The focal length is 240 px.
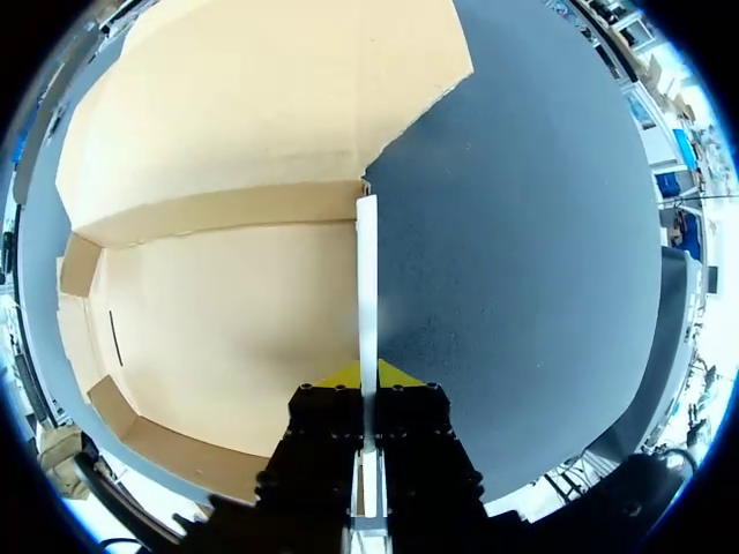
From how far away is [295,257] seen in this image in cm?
10.2

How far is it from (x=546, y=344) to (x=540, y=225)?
0.254 ft

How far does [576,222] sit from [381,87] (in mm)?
154

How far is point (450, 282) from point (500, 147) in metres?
0.087

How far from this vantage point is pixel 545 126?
116 millimetres

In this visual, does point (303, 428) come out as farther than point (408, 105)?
No

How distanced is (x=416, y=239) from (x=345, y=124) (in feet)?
0.211

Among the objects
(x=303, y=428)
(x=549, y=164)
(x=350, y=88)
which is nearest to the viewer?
(x=303, y=428)

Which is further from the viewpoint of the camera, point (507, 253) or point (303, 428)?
point (507, 253)

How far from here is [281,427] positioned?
108mm

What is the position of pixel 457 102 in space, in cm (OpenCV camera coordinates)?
(5.1, -10.3, 10.9)

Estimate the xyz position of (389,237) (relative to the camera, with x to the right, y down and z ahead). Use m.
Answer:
(0.008, -0.019, 0.112)

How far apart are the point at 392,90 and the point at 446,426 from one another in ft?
0.477

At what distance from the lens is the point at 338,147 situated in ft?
0.312

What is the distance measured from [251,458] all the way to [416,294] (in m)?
0.141

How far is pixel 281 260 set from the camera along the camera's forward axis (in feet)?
0.333

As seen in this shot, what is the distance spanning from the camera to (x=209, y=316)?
10.1 cm

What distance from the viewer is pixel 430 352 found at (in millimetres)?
118

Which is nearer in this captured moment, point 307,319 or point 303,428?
point 303,428

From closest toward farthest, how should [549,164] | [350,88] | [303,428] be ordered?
[303,428] < [350,88] < [549,164]

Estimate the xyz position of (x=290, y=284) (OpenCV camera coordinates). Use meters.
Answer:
(-0.036, 0.003, 0.103)

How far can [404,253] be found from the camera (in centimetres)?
11.3

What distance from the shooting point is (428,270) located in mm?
115
